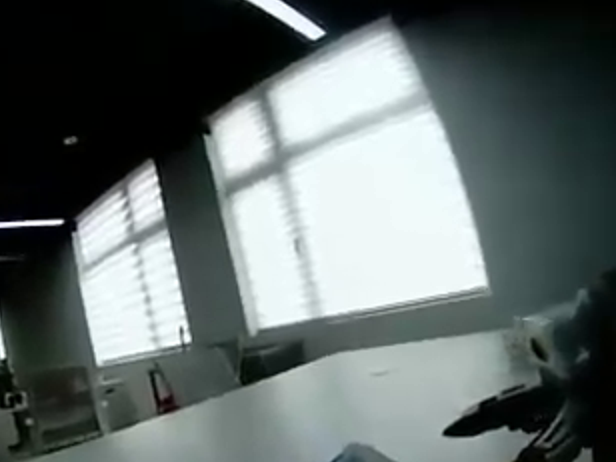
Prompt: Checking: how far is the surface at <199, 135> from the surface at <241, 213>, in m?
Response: about 0.789 m

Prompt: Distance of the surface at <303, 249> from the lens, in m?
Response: about 2.880 m

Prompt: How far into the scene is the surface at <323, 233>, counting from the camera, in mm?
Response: about 2806 mm

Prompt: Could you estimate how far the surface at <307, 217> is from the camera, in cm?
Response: about 287.6 cm

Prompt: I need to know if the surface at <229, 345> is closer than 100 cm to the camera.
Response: no

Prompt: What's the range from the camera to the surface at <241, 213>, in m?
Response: about 3.178 m

